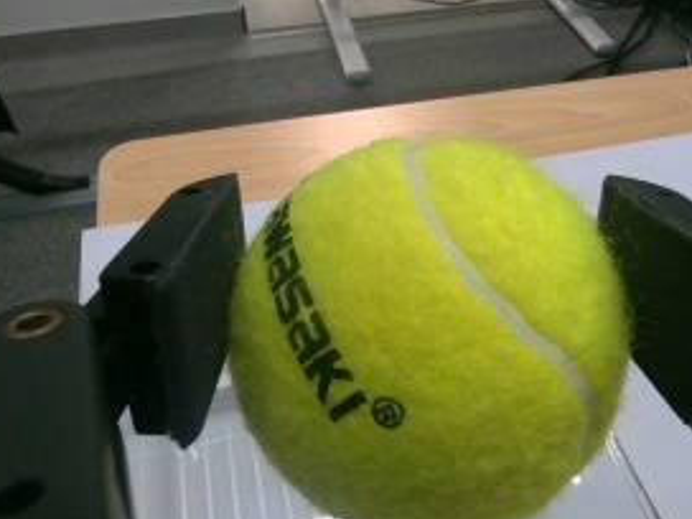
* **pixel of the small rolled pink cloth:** can't see any small rolled pink cloth
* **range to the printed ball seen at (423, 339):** 77 millimetres
